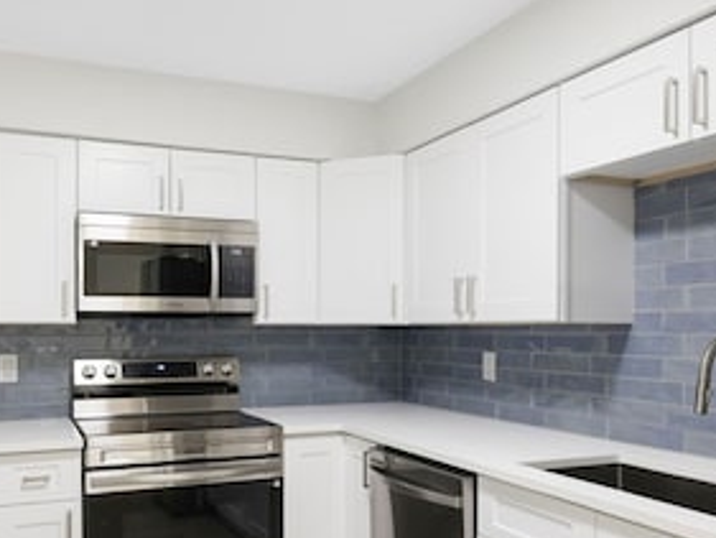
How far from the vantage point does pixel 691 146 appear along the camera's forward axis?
6.44ft

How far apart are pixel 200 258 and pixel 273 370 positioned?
30.7 inches

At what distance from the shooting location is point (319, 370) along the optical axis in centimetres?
349

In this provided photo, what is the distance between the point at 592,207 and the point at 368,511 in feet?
4.73

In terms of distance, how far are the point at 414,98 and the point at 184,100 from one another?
3.37 feet

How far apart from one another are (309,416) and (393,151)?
1.33 metres

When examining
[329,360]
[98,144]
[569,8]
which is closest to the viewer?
[569,8]

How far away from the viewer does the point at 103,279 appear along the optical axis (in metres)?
2.68

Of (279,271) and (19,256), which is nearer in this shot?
(19,256)

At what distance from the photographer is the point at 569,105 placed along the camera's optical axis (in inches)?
90.7

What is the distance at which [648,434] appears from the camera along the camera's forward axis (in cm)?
234

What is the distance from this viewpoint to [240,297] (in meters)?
2.96

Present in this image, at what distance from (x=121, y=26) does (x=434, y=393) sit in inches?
87.2

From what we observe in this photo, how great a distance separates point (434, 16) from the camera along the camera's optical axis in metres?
2.54

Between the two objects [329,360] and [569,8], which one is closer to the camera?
[569,8]

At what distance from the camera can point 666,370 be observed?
91.0 inches

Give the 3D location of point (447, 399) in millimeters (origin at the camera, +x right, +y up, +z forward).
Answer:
(423, -664, 3351)

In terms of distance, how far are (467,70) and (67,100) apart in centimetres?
162

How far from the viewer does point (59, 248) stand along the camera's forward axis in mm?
2664

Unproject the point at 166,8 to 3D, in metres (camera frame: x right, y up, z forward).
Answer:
(-0.68, 0.89, 2.35)

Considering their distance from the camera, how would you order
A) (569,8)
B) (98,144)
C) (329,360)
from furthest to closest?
(329,360) → (98,144) → (569,8)

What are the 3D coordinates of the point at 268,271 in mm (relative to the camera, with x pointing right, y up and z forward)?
(-434, -24, 3096)

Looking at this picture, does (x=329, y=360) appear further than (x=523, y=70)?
Yes
